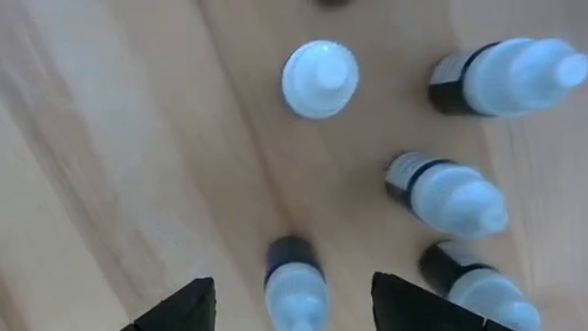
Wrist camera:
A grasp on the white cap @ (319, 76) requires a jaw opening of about 0.017 metres.
